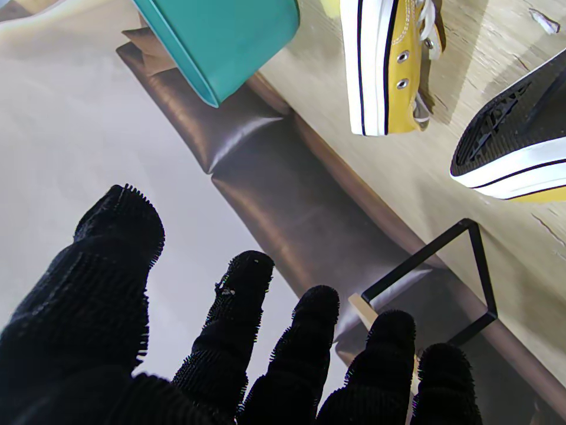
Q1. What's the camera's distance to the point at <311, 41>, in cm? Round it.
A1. 44 centimetres

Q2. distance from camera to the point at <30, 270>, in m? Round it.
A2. 0.61 metres

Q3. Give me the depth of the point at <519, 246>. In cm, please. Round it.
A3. 33 centimetres

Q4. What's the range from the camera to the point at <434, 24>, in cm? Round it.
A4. 25 centimetres

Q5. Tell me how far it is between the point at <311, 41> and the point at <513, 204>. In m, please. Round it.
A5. 0.31 metres

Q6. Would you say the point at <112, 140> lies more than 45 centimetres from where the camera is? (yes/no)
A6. yes

